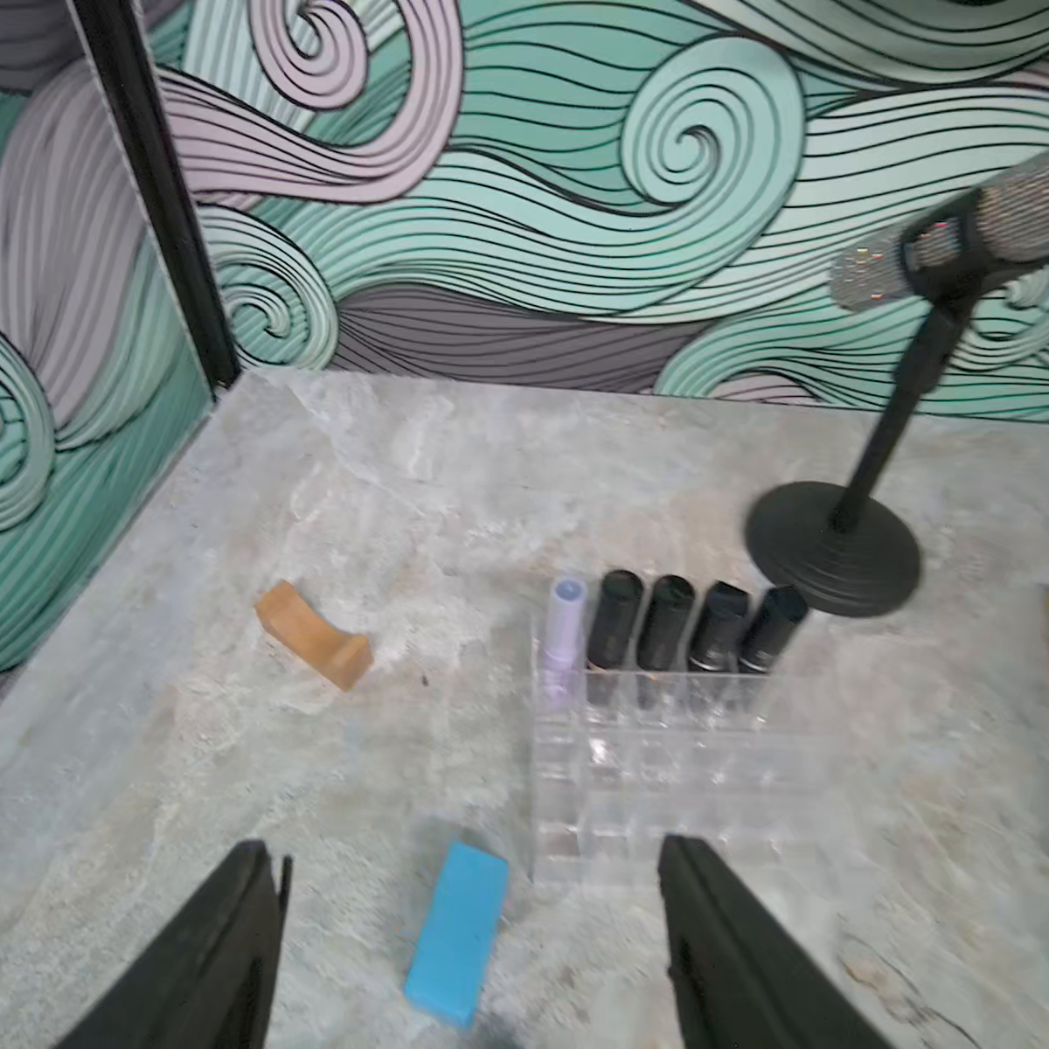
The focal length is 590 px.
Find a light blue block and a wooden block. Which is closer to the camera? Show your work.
Light blue block: at (454, 948), depth ≈ 23.6 cm
Wooden block: at (336, 653), depth ≈ 33.7 cm
Compare the depths: 23.6 < 33.7
Closer to the camera: light blue block
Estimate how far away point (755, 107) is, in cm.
42.9
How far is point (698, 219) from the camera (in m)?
0.481
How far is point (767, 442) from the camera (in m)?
0.494
